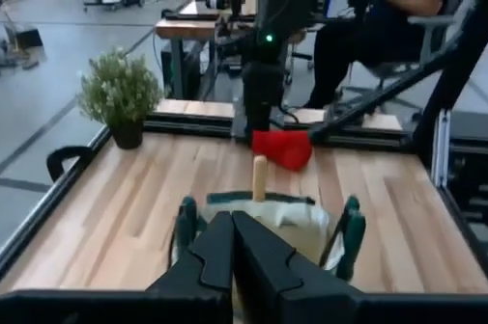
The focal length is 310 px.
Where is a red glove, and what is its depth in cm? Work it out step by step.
Location: (286, 148)
Edge pixels: (253, 150), (311, 150)
Size in the image = 311 − 253 = 58 px
True size ≈ 12.4 cm
Depth = focal length × true size ÷ size in the image = 310 × 12.4 ÷ 58 = 66.3 cm
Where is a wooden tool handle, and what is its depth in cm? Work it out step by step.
Location: (260, 163)
Edge pixels: (258, 201), (260, 155)
Size in the image = √((260 − 258)² + (201 − 155)²) = 46 px
True size ≈ 6.4 cm
Depth = focal length × true size ÷ size in the image = 310 × 6.4 ÷ 46 = 43.1 cm
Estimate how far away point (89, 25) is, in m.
4.806
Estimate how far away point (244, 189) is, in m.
0.636
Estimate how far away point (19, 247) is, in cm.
52.5
